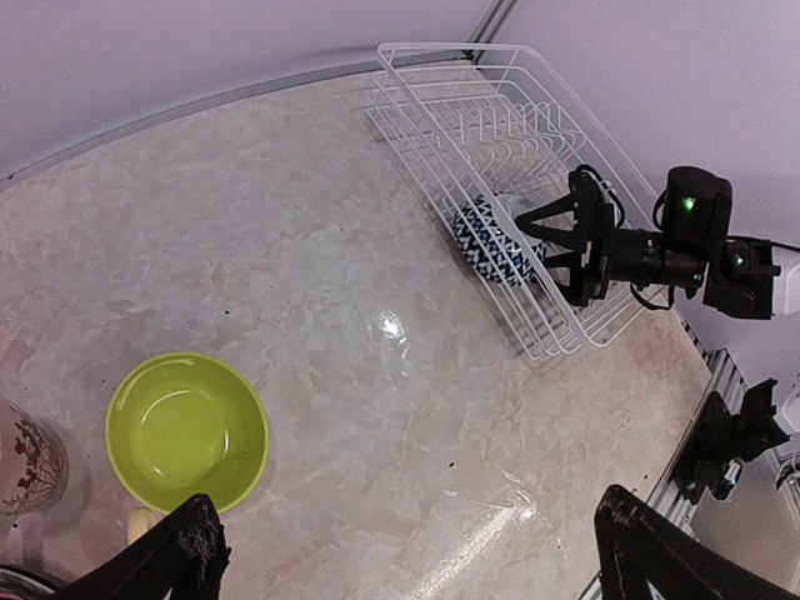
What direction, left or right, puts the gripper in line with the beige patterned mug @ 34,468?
Left, as far as I can tell.
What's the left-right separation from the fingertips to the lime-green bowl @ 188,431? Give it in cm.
My estimate is 15.9 cm to the left.
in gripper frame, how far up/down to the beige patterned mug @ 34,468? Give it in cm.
Move the gripper 9.5 cm down.
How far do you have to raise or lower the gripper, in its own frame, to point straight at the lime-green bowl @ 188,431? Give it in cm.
It's 12.9 cm down in the gripper's frame.
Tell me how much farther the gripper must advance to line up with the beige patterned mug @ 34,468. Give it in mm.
The beige patterned mug @ 34,468 is 70 mm ahead.
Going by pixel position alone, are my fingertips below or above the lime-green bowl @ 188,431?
In the photo, the fingertips are below the lime-green bowl @ 188,431.
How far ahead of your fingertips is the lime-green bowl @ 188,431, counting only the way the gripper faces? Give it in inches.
About 6.2 in, forward only.
